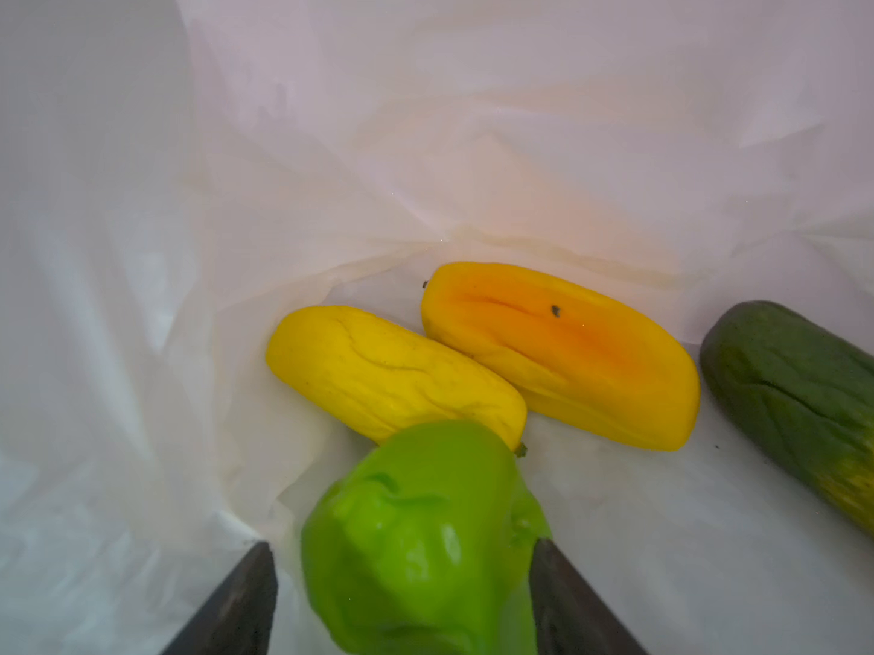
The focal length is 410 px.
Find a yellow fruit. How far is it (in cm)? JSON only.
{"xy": [393, 380], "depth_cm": 17.3}
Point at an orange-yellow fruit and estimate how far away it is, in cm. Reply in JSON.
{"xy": [562, 354], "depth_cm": 17.4}
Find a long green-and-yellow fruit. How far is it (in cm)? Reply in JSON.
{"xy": [844, 418], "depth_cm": 14.6}
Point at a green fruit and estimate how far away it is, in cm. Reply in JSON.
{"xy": [418, 555], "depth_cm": 10.7}
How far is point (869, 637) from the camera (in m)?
0.138
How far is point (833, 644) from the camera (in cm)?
13.9
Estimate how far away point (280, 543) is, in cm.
18.1
